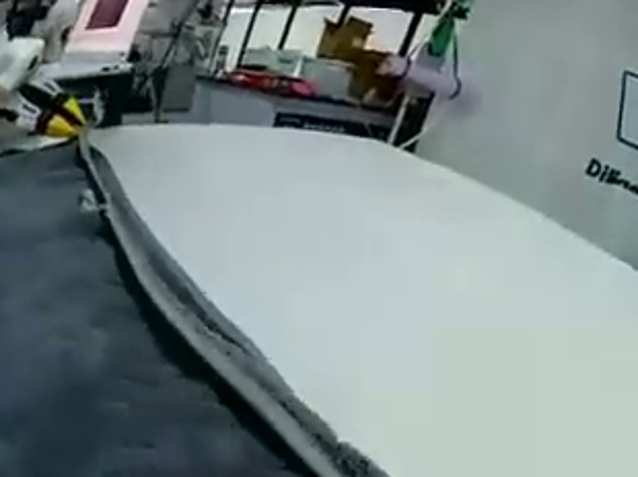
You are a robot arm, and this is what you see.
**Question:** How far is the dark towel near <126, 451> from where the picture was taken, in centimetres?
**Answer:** Depth: 14.6 centimetres.

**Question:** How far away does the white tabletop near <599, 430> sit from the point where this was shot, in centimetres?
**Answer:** Somewhere near 22.9 centimetres.

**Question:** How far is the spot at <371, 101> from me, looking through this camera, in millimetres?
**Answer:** Estimated at 2881 millimetres.

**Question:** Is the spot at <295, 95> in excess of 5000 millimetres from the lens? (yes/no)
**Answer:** No.

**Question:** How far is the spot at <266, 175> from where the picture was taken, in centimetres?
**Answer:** About 61.9 centimetres.

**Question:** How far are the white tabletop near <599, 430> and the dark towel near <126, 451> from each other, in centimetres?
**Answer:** Best guess: 28.8 centimetres.

